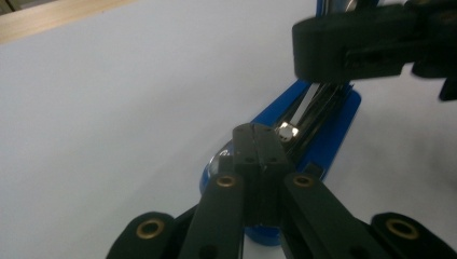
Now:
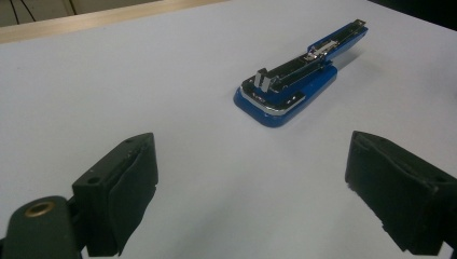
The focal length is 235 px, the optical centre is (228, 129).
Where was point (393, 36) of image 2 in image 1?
hidden
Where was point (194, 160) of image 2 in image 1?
out of view
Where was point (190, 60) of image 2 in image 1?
[124, 106]
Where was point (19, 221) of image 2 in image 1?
on the gripper
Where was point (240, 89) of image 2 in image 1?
[210, 171]
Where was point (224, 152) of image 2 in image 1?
out of view
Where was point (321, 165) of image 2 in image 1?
out of view
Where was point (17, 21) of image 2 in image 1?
out of view
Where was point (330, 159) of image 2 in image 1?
out of view
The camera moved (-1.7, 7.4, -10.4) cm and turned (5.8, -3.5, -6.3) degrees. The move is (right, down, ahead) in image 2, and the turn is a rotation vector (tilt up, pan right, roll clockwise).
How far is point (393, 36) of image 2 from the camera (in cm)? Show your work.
Same point in image 1: hidden, so can't triangulate
Estimated depth ≈ 38.7 cm
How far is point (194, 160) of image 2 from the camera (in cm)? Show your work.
Same point in image 1: out of view, so can't triangulate
Estimated depth ≈ 18.3 cm
